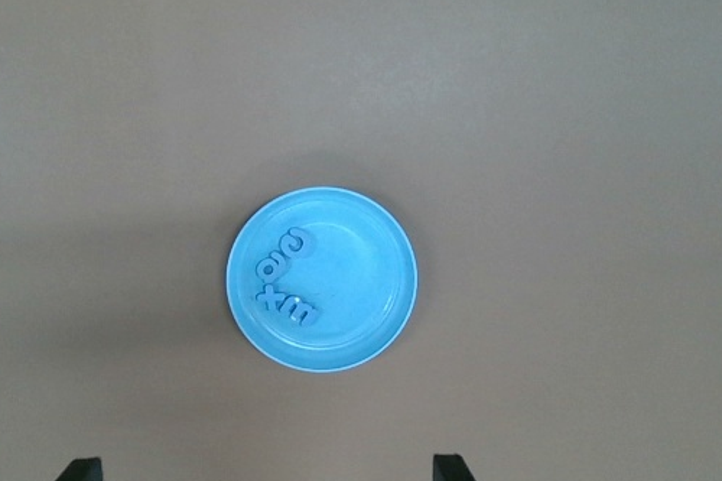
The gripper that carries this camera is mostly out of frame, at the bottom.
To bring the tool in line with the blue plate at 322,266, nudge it right.
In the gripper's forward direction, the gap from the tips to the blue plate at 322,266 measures 0.434 m.
